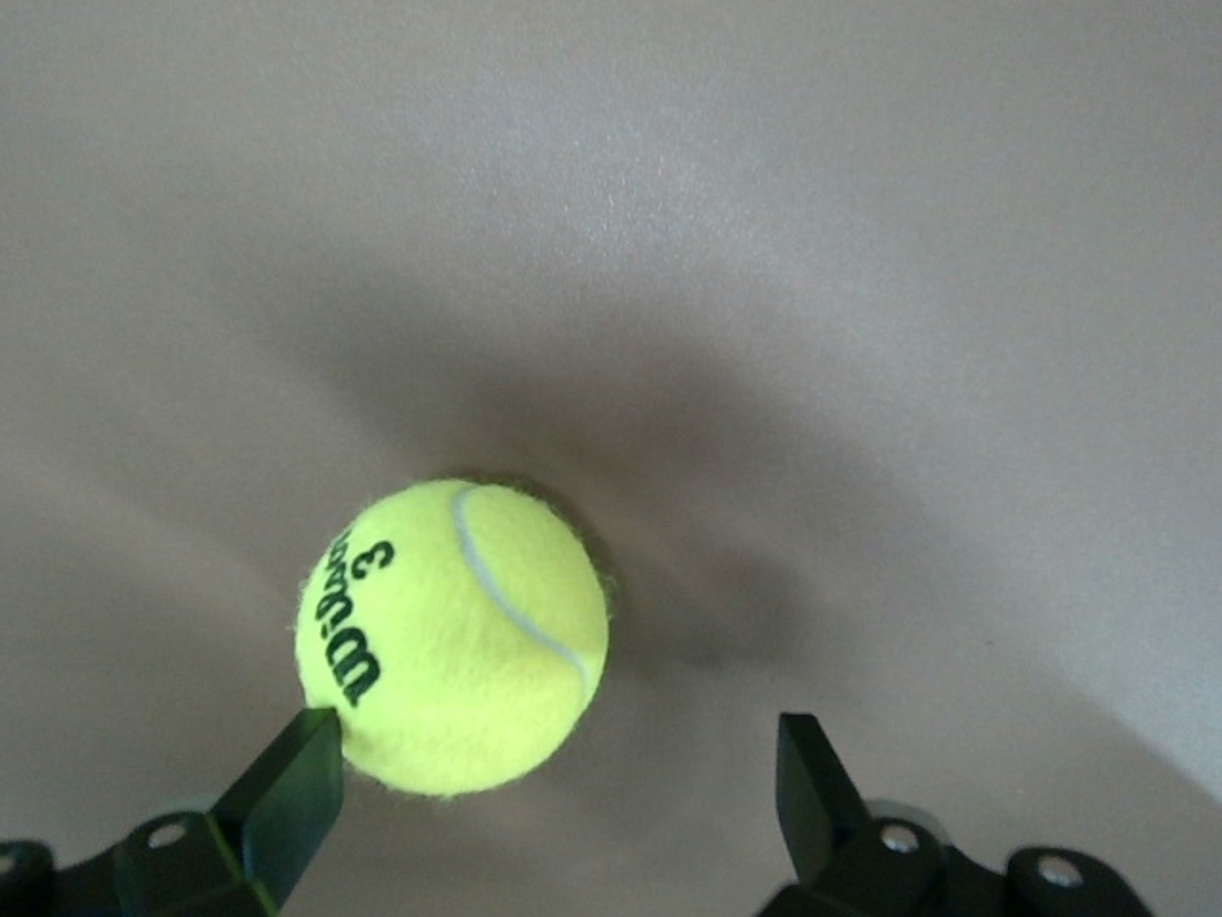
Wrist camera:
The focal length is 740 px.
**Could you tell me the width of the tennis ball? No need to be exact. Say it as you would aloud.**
six centimetres

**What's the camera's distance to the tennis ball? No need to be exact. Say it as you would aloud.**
fourteen centimetres

